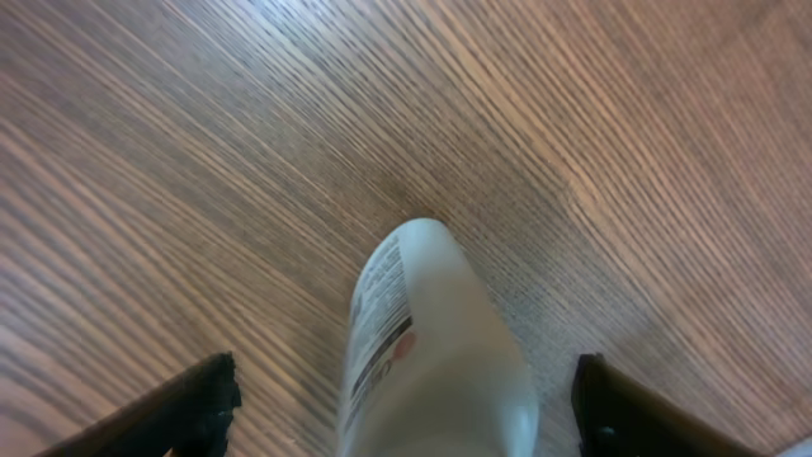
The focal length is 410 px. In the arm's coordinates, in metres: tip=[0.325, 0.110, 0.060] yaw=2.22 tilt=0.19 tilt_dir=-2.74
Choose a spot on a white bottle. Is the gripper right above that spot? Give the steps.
White bottle: pixel (438, 394)
Where the gripper would land: (396, 265)
Gap right in the image: about 0.005 m
Gap up in the image: about 0.013 m (measured in the arm's xy plane; from this camera angle, the point appears below the landing spot)
Image right, in the arm's axes = (cos(yaw), sin(yaw)) = (cos(2.22), sin(2.22)) = (-0.605, 0.797)
Image up, in the arm's axes = (-sin(yaw), cos(yaw)) = (-0.797, -0.605)
Move = gap right * image right + gap up * image up = 0.005 * (-0.605, 0.797) + 0.013 * (-0.797, -0.605) = (-0.013, -0.004) m
New position = tip + move = (0.325, 0.110) + (-0.013, -0.004) = (0.312, 0.106) m
Length of the move = sqrt((-0.013)^2 + (-0.004)^2) = 0.014 m
Lined up (within 0.02 m)? 0.014 < 0.02, so yes
